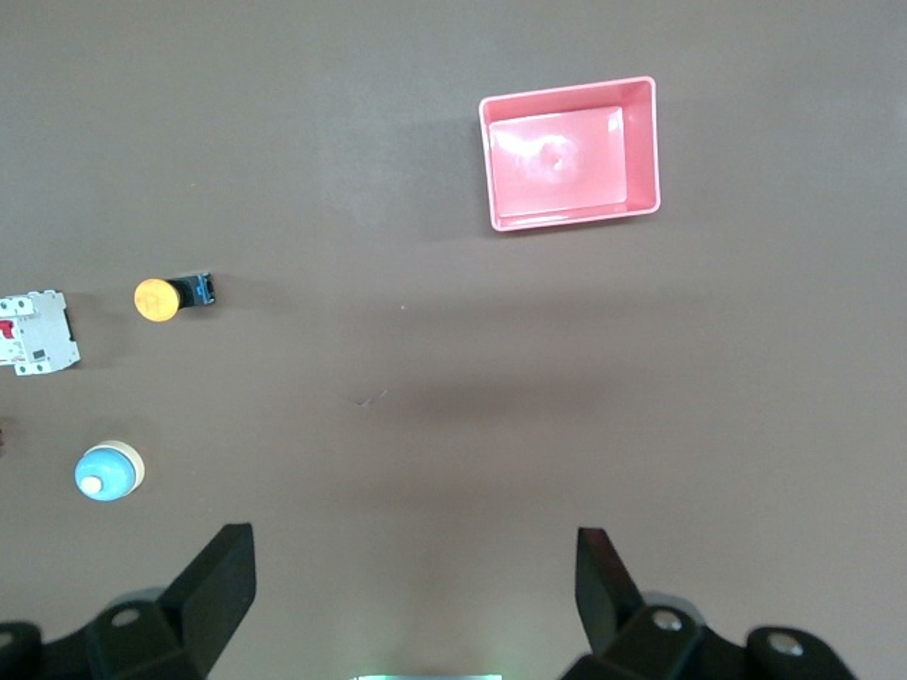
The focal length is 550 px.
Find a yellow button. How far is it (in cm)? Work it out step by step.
Pixel: (156, 296)
Endpoints: (135, 300), (179, 300)
Apparent size = 179 − 135 = 44 px
Physical size ≈ 3.9 cm
Distance from the camera = focal length × physical size ÷ apparent size = 550 × 3.9 ÷ 44 = 48.8 cm
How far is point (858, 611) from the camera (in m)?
0.630
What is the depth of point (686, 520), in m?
0.607
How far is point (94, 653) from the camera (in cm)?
9.7
